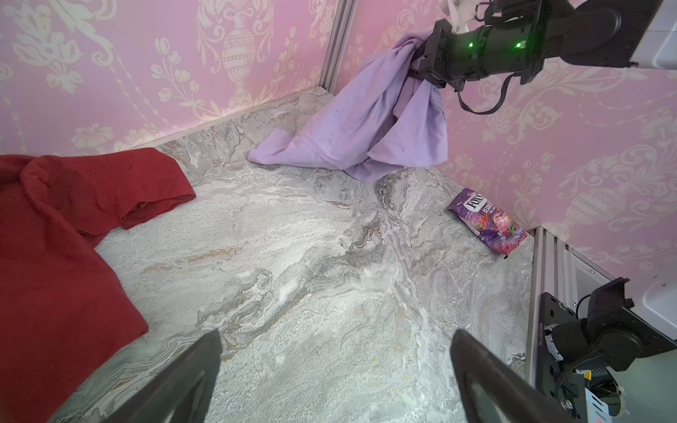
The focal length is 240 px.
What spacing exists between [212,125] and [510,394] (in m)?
0.571

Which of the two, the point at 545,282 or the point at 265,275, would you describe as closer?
the point at 265,275

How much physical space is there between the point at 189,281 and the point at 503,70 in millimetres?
484

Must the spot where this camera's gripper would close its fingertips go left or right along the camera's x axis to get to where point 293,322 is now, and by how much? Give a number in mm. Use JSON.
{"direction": "left", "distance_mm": 57}

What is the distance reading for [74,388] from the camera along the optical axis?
0.694 ft

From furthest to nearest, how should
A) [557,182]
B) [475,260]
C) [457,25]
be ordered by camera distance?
1. [557,182]
2. [475,260]
3. [457,25]

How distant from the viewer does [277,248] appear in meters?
0.379

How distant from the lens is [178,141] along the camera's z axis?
44.9 cm

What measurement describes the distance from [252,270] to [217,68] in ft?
1.253

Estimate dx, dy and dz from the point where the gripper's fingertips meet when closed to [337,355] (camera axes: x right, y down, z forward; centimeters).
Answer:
(0.3, 13.2, 21.9)

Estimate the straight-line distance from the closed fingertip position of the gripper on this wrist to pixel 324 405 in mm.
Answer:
248

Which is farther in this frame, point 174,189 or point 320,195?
point 320,195

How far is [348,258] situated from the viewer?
15.91 inches

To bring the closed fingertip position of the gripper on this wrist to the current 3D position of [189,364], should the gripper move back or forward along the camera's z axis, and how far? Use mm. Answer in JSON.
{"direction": "back", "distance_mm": 21}

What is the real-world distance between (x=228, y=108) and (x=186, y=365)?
577 millimetres

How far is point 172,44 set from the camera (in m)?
0.385

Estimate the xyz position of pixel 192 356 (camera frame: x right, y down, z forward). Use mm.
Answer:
(-46, 45, 76)

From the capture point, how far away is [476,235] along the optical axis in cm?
53.0

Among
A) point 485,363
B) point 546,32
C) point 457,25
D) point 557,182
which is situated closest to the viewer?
point 485,363

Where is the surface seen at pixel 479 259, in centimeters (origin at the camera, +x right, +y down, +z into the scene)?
(29.7, 10.1, 49.0)

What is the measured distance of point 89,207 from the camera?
318 mm

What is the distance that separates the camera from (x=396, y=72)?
0.388 meters

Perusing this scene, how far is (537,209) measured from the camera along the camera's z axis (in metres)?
0.610

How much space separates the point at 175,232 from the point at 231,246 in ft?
0.268

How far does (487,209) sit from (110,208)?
68.9 centimetres

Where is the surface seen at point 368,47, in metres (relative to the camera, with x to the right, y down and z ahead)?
(0.092, -0.421, 0.668)

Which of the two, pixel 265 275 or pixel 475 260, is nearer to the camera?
pixel 265 275
